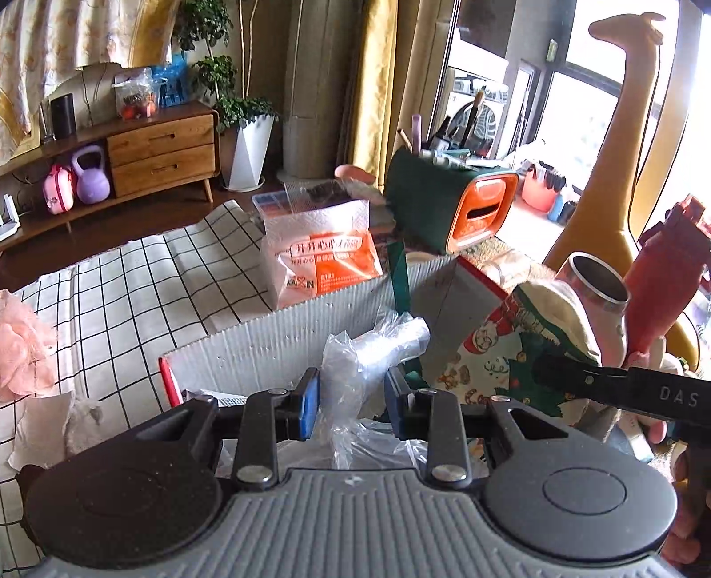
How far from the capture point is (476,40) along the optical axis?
157.3cm

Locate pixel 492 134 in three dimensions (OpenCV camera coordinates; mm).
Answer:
(918, -1057, 1858)

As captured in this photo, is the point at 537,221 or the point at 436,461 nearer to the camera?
the point at 436,461

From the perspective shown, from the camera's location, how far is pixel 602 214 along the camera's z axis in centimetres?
73.6

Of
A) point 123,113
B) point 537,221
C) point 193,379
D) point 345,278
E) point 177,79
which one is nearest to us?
point 193,379

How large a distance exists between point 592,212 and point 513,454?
1.006 m

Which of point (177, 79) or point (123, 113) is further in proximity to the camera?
point (177, 79)

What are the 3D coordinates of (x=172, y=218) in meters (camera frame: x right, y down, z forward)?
(-0.818, -0.348, 1.329)

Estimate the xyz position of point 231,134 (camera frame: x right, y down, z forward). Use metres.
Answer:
(-0.549, -0.735, 1.320)

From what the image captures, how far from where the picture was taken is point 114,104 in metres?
1.094

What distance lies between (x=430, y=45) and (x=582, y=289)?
146.1 cm

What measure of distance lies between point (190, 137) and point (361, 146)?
77.9 cm

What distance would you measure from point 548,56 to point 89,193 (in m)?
3.082

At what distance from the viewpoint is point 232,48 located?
116.8cm

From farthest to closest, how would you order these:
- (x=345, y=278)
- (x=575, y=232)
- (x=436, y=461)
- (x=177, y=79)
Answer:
(x=177, y=79)
(x=575, y=232)
(x=345, y=278)
(x=436, y=461)

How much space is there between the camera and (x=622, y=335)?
245 mm

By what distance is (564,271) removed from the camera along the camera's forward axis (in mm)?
287

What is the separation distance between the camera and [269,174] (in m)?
1.713

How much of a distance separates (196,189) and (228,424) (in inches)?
67.73

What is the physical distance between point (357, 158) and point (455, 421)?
1.536 m

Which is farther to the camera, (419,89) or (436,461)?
(419,89)

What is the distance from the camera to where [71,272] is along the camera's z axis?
1.180 feet

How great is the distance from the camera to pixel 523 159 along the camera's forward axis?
7.134ft
